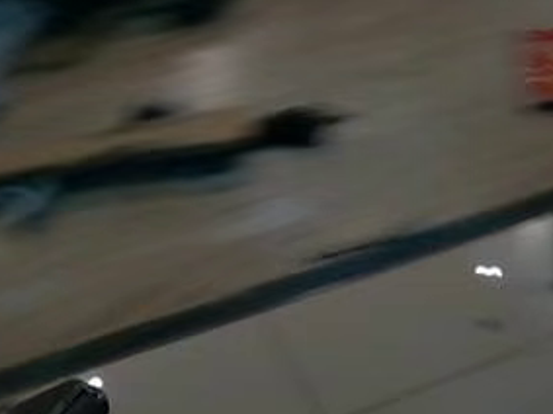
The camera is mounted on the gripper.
Prompt: Quick one: depth of the point at column 450, row 207?
Response: 13.5 in

Prompt: Can you tell how far the point at column 552, row 110 is from the camera?
Response: 15.4 in

Prompt: Measure the point at column 552, row 110 to the point at column 151, row 266, straight line.
Response: 8.1 in

Prompt: What's the distance from my viewpoint to the point at column 423, row 168?
Response: 14.6 in

Prompt: Let me know the depth of the point at column 362, row 161.
Response: 15.2 in

Prompt: Which is closer to where the photo was taken from, the point at column 59, row 213 or the point at column 165, row 334?
Response: The point at column 165, row 334

